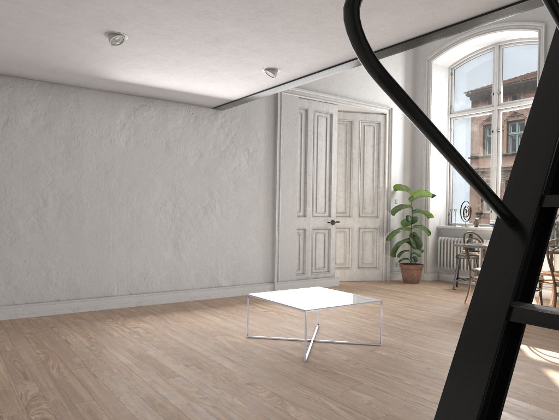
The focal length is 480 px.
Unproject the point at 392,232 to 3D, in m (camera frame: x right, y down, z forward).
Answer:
(1.84, 0.30, 7.88)

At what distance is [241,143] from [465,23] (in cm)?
369

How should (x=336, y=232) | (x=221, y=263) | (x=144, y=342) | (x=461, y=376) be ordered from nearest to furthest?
(x=461, y=376), (x=144, y=342), (x=221, y=263), (x=336, y=232)

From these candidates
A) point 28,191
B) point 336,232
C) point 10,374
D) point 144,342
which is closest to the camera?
point 10,374

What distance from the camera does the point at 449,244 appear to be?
26.5 ft

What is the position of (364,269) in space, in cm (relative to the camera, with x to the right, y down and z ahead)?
(142, 92, 811)

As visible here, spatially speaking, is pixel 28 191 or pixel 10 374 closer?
pixel 10 374

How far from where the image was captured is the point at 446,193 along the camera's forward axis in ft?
28.1

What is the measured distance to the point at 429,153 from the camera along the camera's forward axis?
829 centimetres

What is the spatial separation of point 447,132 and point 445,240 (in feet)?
6.37

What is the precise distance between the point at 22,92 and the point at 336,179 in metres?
4.43

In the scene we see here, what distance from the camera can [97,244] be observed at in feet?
17.9

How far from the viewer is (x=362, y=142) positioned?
26.6ft

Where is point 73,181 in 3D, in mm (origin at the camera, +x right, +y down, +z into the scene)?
(-2244, -353, 5286)

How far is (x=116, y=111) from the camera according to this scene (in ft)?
18.2

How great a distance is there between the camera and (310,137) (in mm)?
7243

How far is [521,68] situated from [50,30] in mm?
6793

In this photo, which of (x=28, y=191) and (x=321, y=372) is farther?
(x=28, y=191)

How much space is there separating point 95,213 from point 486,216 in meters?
6.04

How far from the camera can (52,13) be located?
10.8 ft

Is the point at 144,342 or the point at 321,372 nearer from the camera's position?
the point at 321,372

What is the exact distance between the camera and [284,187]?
695 cm

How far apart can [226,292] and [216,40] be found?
3.55m
